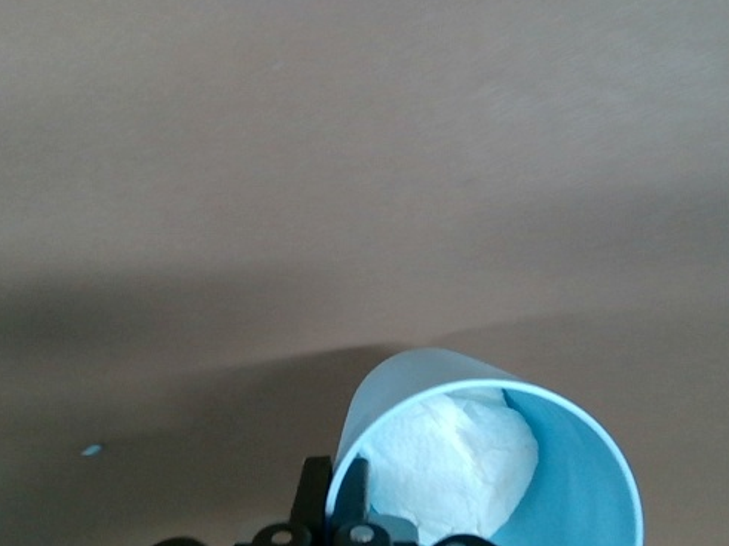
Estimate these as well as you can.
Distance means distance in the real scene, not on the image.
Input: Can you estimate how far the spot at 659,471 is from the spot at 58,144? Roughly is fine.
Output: approx. 285 millimetres
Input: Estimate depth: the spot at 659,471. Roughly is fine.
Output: approx. 248 millimetres
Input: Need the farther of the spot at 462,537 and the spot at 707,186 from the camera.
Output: the spot at 707,186
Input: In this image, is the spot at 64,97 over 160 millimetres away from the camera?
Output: yes
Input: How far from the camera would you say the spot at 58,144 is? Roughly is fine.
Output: approx. 223 millimetres
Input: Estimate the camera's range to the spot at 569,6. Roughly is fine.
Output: approx. 220 millimetres
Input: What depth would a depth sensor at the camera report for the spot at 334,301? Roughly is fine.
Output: approx. 234 millimetres
